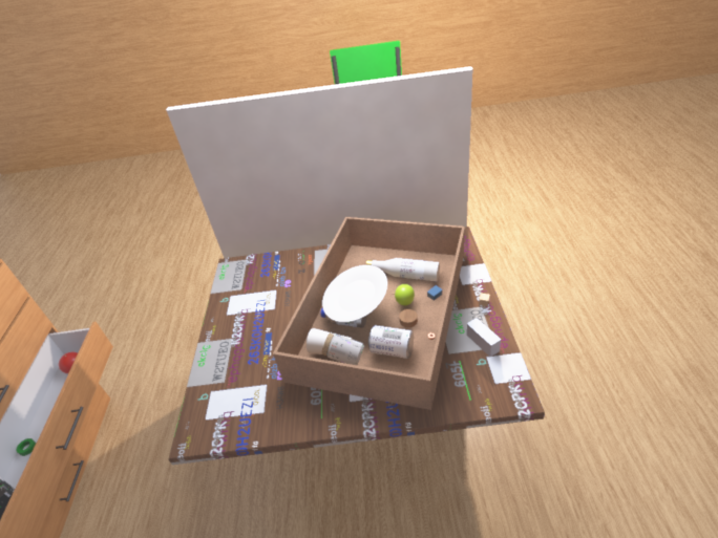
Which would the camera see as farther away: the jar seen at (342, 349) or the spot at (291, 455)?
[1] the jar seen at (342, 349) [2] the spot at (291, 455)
2
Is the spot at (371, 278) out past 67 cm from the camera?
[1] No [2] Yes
2
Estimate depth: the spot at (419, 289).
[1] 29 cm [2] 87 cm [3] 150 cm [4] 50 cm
3
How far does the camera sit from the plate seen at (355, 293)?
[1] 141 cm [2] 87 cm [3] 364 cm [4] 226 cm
1
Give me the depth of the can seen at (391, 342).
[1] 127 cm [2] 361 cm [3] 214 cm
1
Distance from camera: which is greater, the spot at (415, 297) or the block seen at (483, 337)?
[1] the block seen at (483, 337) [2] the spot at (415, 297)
2
